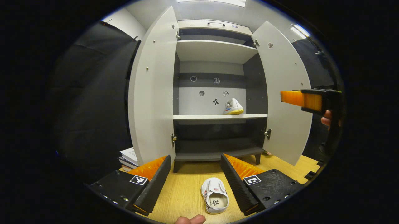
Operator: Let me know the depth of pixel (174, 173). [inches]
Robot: That's 15.9 inches.
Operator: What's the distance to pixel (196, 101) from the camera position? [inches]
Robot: I'd say 27.9 inches.
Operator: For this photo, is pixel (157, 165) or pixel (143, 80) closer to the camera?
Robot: That would be pixel (157, 165).
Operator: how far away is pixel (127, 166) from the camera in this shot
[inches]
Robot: Roughly 13.9 inches.
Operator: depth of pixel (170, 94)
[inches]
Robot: Around 15.7 inches.
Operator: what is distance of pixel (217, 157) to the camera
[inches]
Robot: 15.1 inches.
